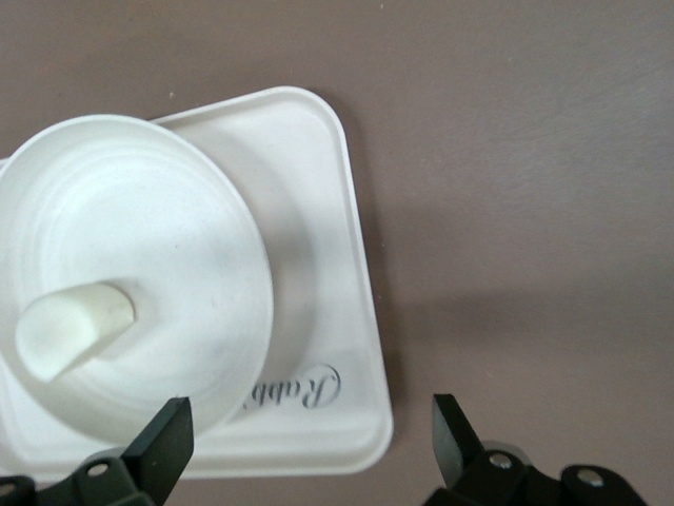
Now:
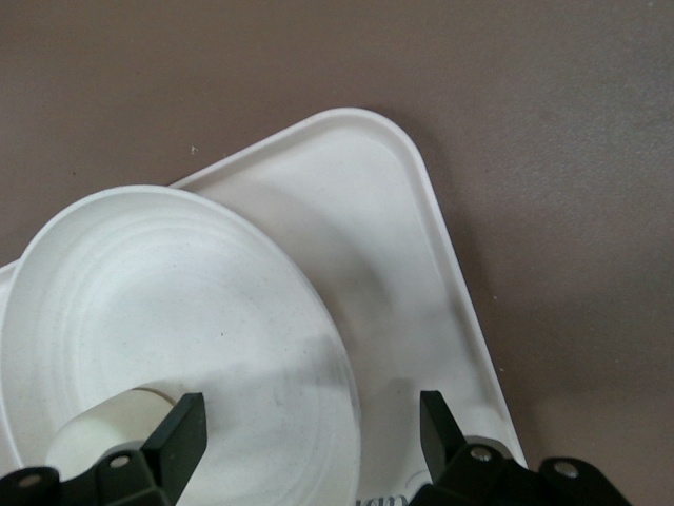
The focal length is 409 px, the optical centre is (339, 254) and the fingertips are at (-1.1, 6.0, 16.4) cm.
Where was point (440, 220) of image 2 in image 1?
[353, 194]
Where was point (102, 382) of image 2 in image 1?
[67, 275]
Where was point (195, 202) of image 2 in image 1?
[170, 139]
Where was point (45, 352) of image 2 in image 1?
[18, 243]
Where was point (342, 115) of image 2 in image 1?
[294, 92]
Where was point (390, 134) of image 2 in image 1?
[327, 114]
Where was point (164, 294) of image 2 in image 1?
[132, 209]
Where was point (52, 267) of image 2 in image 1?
[35, 171]
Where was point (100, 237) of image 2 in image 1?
[81, 153]
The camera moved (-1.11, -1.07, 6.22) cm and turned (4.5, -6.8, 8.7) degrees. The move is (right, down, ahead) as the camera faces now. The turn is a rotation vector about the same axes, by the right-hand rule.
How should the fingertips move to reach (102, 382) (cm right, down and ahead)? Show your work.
Same point in image 1: (67, 275)
Lens distortion: small
With the camera's turn undone = (67, 275) rotated by (-4.5, 6.8, -8.7) degrees = (138, 340)
Parallax in y = 340 - 382 = -42 px
Pixels from centre = 340 - 254 = 86 px
Depth = (focal length * move down - pixels from centre * move ahead) / parallax = (409 * (-1.07) - 86 * 6.22) / (-42) = (-437.63 - 534.92) / (-42) = -972.55 / (-42) = 23.2 cm
Right of the camera ~ -13.6 cm
Down from the camera ~ 7.3 cm
From the fingertips = (right, down, depth) - fingertips = (-13.6, 7.3, 23.2) - (-1.1, 6.0, 16.4) = (-12.5, 1.3, 6.8) cm
Would closing now pinch that exact spot? no
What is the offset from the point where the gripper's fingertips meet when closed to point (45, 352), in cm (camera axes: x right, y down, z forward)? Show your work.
Same point in image 1: (18, 243)
Lens distortion: small
With the camera's turn undone = (18, 243) rotated by (-4.5, 6.8, -8.7) degrees = (93, 316)
Parallax in x = 93 - 45 = 48 px
Pixels from centre = 93 - 339 = -246 px
Depth = (focal length * move right - pixels from centre * move ahead) / parallax = (409 * (-1.11) - (-246) * 6.22) / 48 = (-453.99 - (-1530.12)) / 48 = 1076.13 / 48 = 22.4 cm
Right of the camera ~ -16.3 cm
Down from the camera ~ 5.5 cm
From the fingertips = (right, down, depth) - fingertips = (-16.3, 5.5, 22.4) - (-1.1, 6.0, 16.4) = (-15.2, -0.5, 6.0) cm
Would closing now pinch that exact spot? no
